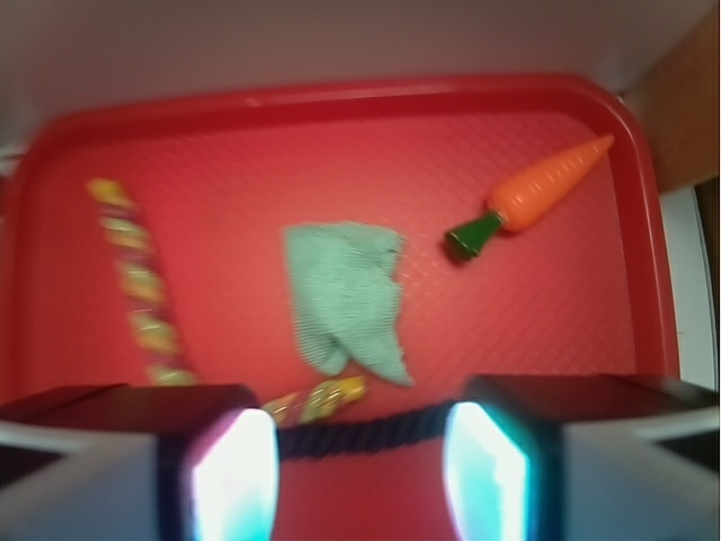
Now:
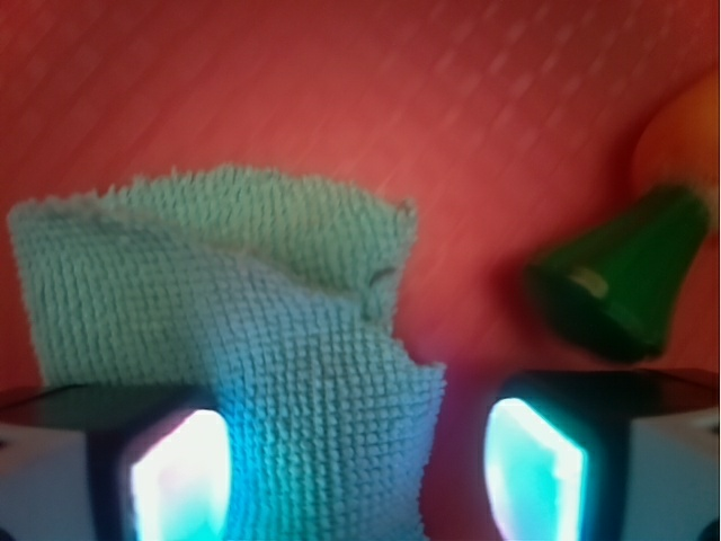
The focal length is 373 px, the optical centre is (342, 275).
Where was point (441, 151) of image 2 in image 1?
[419, 197]
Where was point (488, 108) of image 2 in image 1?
[437, 182]
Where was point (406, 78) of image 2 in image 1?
[407, 172]
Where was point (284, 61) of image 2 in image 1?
[365, 168]
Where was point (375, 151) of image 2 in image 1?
[396, 198]
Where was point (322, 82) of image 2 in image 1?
[378, 175]
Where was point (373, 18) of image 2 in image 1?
[395, 152]
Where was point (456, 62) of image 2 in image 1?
[425, 166]
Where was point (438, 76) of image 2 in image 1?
[418, 171]
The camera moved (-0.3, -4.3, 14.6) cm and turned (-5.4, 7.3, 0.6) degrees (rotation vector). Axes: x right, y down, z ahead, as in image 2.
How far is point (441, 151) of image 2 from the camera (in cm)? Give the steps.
In image 1: (419, 197)
Lens distortion: small
Corrected for the turn = (419, 197) rotated by (5.4, -7.3, -0.6) degrees = (371, 161)
Shift in x = 371 - 441 = -70 px
Pixels from centre = 371 - 342 = 29 px
Depth = (focal length * move right - pixels from centre * move ahead) / shift = (373 * (-0.3) - 29 * 14.6) / (-70) = (-111.9 - 423.4) / (-70) = -535.3 / (-70) = 7.6 cm
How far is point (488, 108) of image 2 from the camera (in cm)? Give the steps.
In image 1: (437, 182)
Lens distortion: small
Corrected for the turn = (437, 182) rotated by (5.4, -7.3, -0.6) degrees = (388, 146)
Shift in x = 388 - 488 = -100 px
Pixels from centre = 388 - 342 = 46 px
Depth = (focal length * move right - pixels from centre * move ahead) / shift = (373 * (-0.3) - 46 * 14.6) / (-100) = (-111.9 - 671.6) / (-100) = -783.5 / (-100) = 7.8 cm
